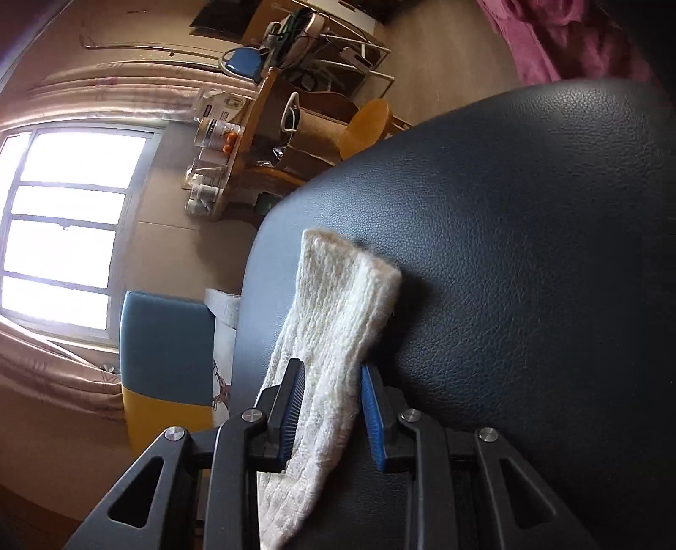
distance between the surface at column 384, row 507 and the surface at column 381, row 275 = 11.8 cm
Euclidean the surface at column 267, row 468–the surface at column 326, row 438 = 7.5 cm
farther object (the surface at column 248, row 305 | the surface at column 384, row 507) = The surface at column 248, row 305
the surface at column 326, row 438 distance to camera = 13.1 cm
the surface at column 267, row 468 distance from viewpoint = 6.4 cm
more remote of the surface at column 381, row 275 and the surface at column 287, row 489 = The surface at column 287, row 489
point-to-point distance the surface at column 149, row 413–the surface at column 248, row 305 = 86.1 cm
